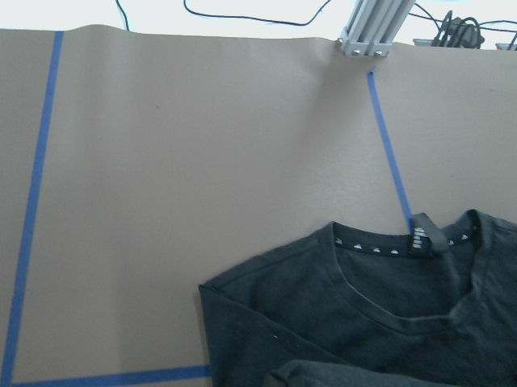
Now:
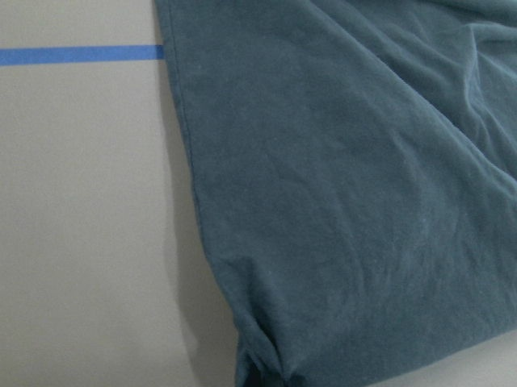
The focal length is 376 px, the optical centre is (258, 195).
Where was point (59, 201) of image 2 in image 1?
out of view
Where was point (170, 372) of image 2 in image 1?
out of view
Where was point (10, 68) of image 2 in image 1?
out of view
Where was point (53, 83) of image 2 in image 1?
out of view
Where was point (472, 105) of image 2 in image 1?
out of view
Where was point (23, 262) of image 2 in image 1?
out of view
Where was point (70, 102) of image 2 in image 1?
out of view
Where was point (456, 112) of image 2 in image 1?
out of view
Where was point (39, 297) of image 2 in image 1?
out of view
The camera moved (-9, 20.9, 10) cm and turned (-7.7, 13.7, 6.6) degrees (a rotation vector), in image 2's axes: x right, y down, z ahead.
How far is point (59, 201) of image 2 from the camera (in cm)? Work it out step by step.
Same point in image 1: out of view, so can't triangulate
Estimated depth ≈ 17.4 cm
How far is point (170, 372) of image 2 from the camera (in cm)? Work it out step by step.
Same point in image 1: out of view, so can't triangulate
Estimated depth ≈ 16.6 cm
